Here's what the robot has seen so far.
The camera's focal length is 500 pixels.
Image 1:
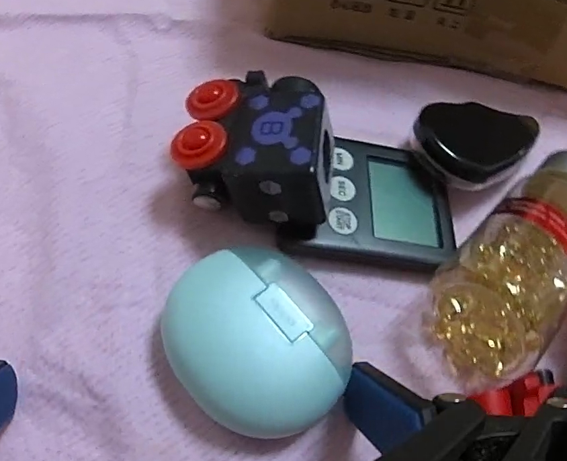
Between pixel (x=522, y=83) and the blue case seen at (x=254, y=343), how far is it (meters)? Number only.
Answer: 0.223
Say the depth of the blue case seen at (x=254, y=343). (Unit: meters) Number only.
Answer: 0.128
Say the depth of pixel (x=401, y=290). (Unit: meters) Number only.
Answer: 0.174
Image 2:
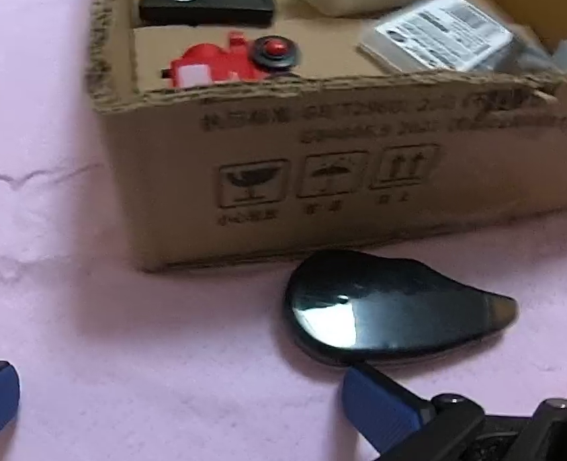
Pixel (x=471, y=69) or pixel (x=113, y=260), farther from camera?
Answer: pixel (x=471, y=69)
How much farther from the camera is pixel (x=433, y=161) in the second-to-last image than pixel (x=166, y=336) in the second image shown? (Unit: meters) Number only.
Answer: 0.030
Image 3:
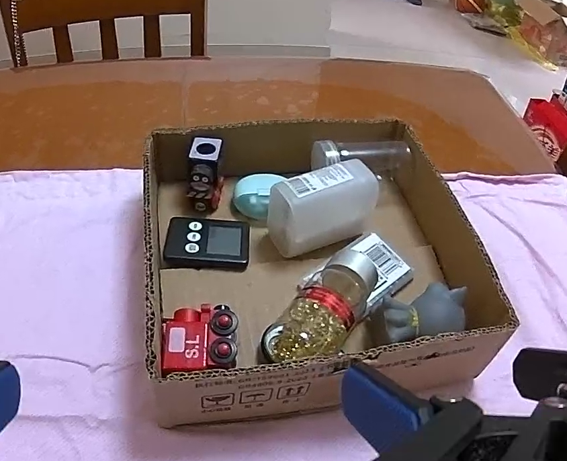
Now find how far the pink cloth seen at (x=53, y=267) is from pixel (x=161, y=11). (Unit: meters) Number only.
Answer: 0.610
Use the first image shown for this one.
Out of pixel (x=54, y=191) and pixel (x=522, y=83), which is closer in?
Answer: pixel (x=54, y=191)
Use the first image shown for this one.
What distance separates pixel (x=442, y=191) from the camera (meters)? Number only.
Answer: 0.192
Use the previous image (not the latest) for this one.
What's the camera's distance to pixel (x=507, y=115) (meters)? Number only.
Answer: 0.142
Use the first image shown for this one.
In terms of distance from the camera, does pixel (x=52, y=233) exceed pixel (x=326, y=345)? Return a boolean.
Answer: true
